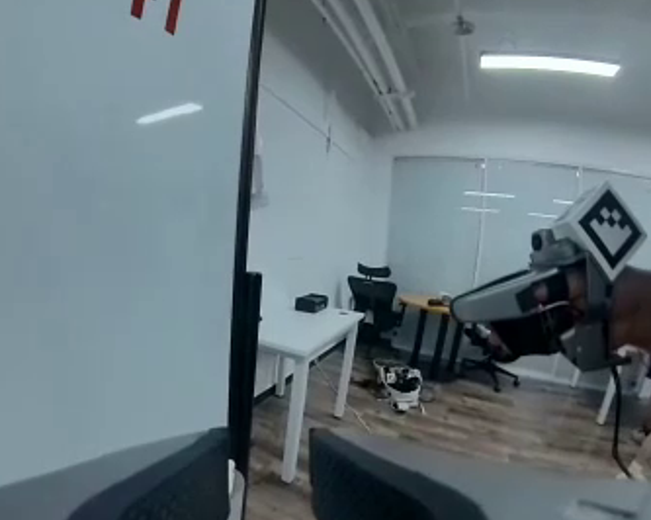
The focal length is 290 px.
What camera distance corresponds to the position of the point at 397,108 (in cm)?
326.8

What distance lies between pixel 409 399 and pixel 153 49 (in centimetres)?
257.3

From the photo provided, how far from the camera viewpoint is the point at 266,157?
186.5 cm

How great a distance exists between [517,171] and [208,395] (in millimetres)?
3919

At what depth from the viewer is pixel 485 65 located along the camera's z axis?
7.851 ft

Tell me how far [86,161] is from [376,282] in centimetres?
302.5

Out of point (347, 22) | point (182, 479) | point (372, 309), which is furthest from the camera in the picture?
point (372, 309)

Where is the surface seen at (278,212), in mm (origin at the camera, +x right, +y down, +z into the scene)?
(-316, -335, 2022)

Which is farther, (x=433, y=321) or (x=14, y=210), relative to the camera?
(x=433, y=321)

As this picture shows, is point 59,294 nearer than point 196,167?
Yes

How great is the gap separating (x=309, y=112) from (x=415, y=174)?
70.68 inches

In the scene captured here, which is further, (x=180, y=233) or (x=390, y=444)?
(x=180, y=233)

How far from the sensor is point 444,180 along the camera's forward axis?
3.522 m

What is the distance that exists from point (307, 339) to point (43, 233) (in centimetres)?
132.4

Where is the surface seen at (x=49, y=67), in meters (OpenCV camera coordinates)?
(-0.165, -0.131, 0.121)

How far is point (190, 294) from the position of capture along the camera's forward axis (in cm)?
25.9

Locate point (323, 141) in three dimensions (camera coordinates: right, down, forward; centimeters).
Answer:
(0.6, -104.2, 256.3)

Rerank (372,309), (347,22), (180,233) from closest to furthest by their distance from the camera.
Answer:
(180,233) < (347,22) < (372,309)

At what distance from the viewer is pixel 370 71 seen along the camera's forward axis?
248.8 cm

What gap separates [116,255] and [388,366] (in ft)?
9.306

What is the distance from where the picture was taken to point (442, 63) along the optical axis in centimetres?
334.7

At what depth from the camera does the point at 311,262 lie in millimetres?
2514

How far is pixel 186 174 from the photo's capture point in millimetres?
243
